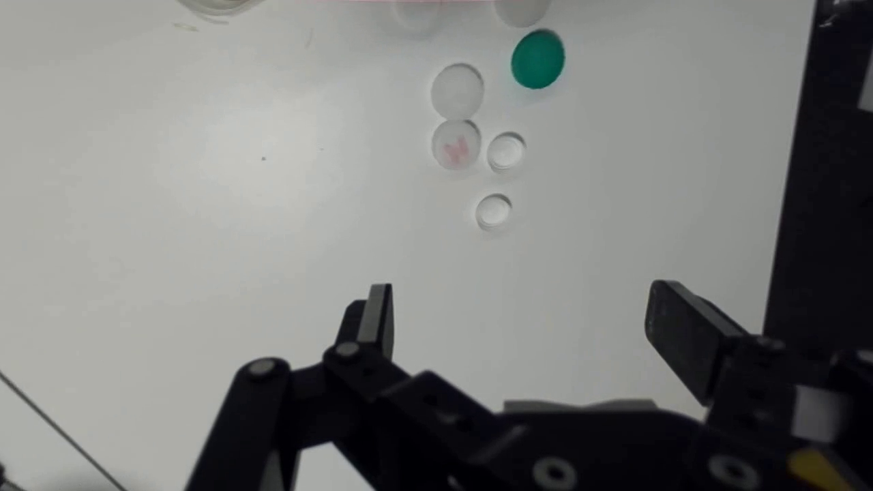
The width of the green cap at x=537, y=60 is 0.041 m.
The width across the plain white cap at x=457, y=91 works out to 0.042 m.
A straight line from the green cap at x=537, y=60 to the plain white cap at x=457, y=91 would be 0.064 m long.
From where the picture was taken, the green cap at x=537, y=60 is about 0.353 m away.
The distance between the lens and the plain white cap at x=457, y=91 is 0.360 m.
